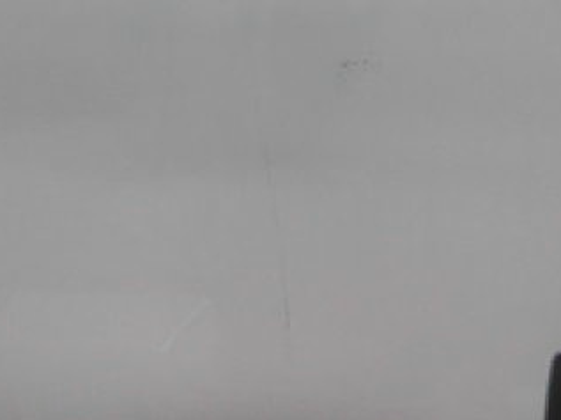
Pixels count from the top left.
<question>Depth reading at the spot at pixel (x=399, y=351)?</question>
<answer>approx. 331 millimetres</answer>
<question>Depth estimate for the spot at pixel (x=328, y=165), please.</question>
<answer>approx. 299 millimetres</answer>
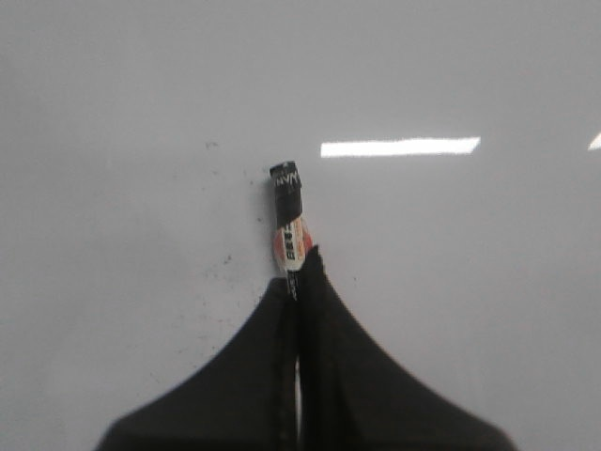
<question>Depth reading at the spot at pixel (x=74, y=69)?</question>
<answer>approx. 344 millimetres</answer>
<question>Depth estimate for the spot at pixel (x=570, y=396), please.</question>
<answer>approx. 381 millimetres</answer>
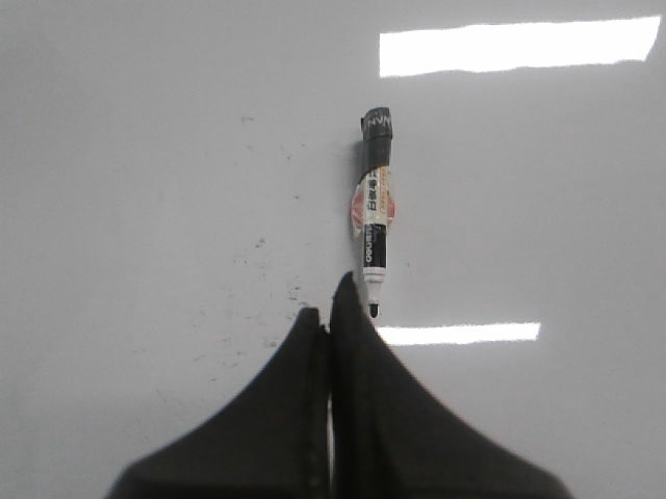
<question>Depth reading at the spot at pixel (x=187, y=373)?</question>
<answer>approx. 326 millimetres</answer>
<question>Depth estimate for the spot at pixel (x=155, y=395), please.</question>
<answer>approx. 323 millimetres</answer>
